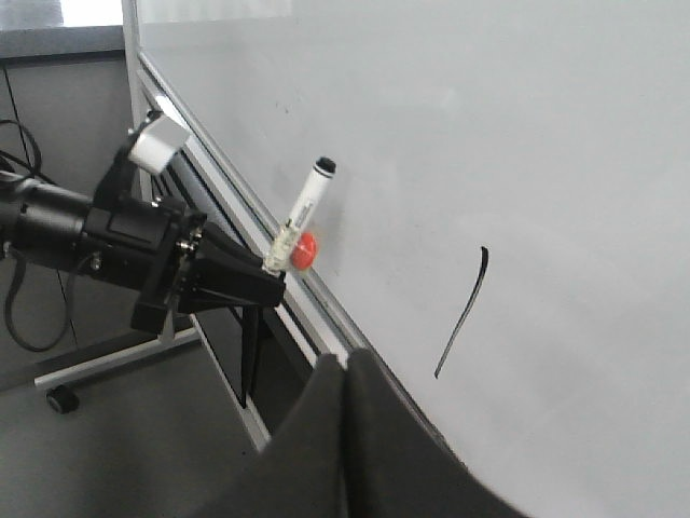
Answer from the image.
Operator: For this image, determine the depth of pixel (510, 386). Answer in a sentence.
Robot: The image puts pixel (510, 386) at a depth of 291 millimeters.
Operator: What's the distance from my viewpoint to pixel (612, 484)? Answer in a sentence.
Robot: As far as I can tell, pixel (612, 484) is 248 millimeters from the camera.
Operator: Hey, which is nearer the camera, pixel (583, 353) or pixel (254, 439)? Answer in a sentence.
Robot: Comparing pixel (583, 353) and pixel (254, 439), the smaller distance from the camera belongs to pixel (583, 353).
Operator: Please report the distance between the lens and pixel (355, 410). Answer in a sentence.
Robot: Relative to the camera, pixel (355, 410) sits at a depth of 87 millimeters.
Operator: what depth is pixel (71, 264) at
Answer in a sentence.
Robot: The range from the camera to pixel (71, 264) is 348 millimeters.
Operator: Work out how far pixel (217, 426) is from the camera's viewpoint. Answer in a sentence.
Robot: The z-distance from the camera to pixel (217, 426) is 1280 millimeters.
